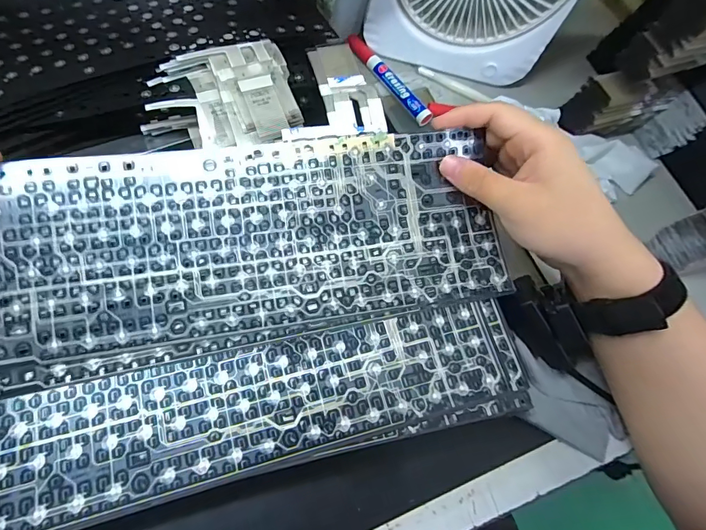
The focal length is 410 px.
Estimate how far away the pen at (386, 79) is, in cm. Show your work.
Edges: (350, 36), (428, 122)
Actual span parallel to the image plane: about 12.9 cm
Apparent span = sqrt((428 - 350)^2 + (122 - 36)^2) = 116 px
Depth = focal length * actual span / apparent span = 410 * 12.9 / 116 = 45.6 cm
